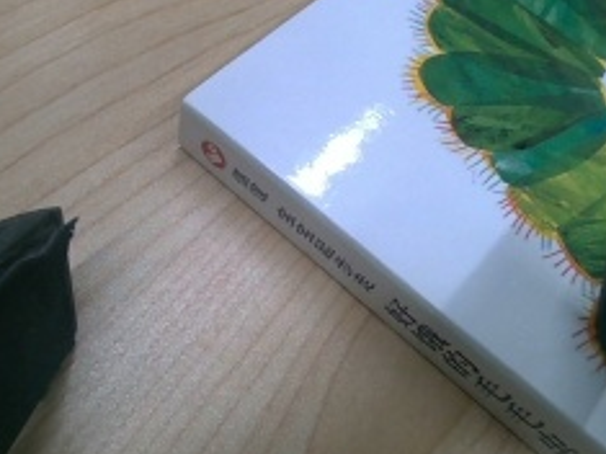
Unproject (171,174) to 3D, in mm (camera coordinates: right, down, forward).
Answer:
(-27, -11, 114)

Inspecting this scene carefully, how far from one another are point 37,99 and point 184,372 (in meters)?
0.066

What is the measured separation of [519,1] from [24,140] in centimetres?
12.1

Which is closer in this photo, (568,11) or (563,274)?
(563,274)

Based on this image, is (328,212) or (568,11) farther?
(568,11)

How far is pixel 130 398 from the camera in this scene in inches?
3.66

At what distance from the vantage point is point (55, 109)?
11.4 centimetres

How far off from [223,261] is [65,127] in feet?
0.144

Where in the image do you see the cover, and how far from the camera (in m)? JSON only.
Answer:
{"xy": [506, 83], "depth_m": 0.125}

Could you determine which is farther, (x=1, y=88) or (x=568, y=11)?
(x=568, y=11)

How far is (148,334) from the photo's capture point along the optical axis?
3.88 inches

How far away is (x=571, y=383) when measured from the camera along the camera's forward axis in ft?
0.319

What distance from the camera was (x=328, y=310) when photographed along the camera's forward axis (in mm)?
109

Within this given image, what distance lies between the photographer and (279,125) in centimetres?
10.7

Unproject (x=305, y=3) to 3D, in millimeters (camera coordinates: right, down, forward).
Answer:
(1, -60, 147)

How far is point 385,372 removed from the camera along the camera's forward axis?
0.106 metres

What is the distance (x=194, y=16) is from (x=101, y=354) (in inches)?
3.36

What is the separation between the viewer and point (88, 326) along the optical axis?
0.317ft
